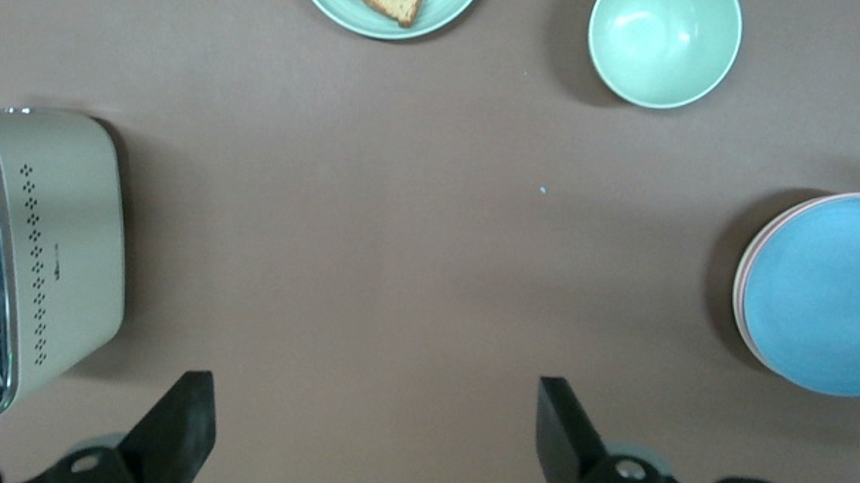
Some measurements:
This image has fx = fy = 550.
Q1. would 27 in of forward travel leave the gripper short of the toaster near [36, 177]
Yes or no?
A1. No

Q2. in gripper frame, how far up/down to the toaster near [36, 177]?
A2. You'd move 5.5 cm up.

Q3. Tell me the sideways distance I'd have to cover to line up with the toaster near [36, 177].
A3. About 29.6 cm left.

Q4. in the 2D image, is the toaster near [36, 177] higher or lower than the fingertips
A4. In the 2D image, the toaster near [36, 177] appears higher than the fingertips.

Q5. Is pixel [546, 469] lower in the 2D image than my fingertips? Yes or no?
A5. Yes.

